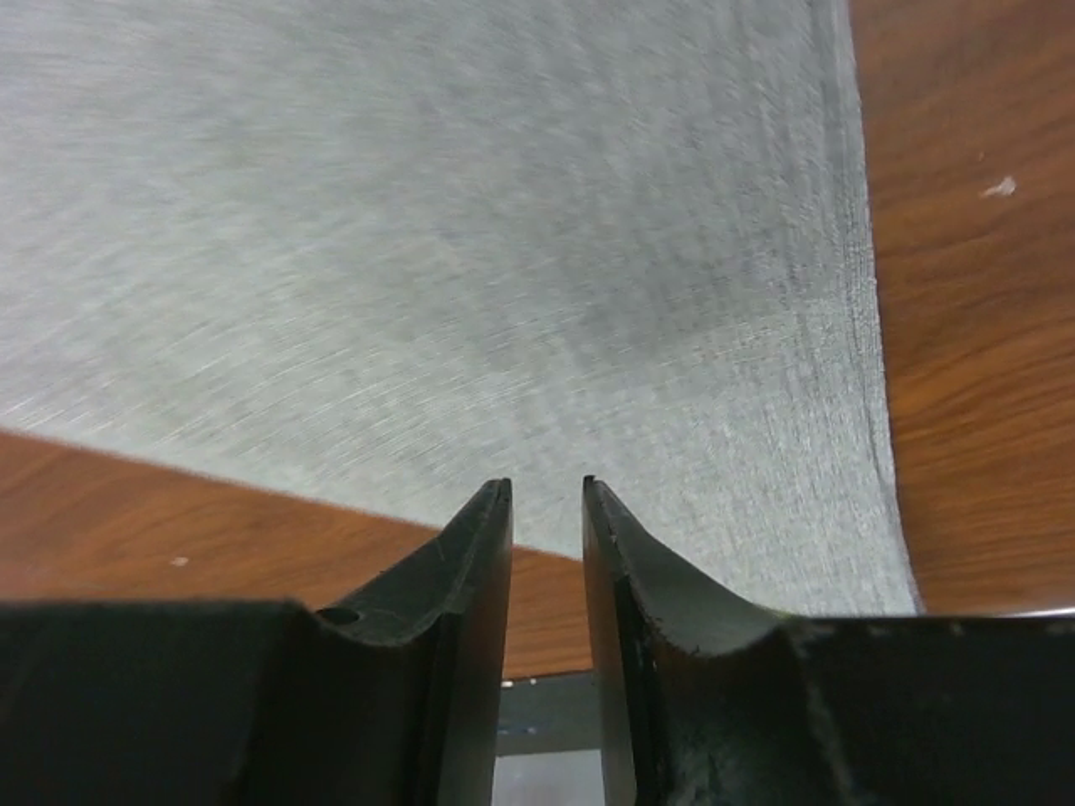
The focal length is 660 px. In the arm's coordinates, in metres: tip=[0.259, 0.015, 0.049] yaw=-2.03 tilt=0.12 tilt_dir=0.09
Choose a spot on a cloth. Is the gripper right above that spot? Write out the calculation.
Cloth: pixel (378, 256)
Where the gripper would land: (553, 389)
Gap right in the picture ~ -0.038 m
Gap up in the picture ~ 0.040 m
Picture right, in the arm's axes = (cos(yaw), sin(yaw)) = (cos(-2.03), sin(-2.03)) = (-0.443, -0.896)
Picture up, in the arm's axes = (-sin(yaw), cos(yaw)) = (0.896, -0.443)
Move = gap right * picture right + gap up * picture up = -0.038 * (-0.443, -0.896) + 0.040 * (0.896, -0.443) = (0.053, 0.016) m
New position = tip + move = (0.259, 0.015) + (0.053, 0.016) = (0.312, 0.031) m
Distance to move = sqrt(0.053**2 + 0.016**2) = 0.055 m
Lined up (within 0.02 m)? 0.055 >= 0.02, so no
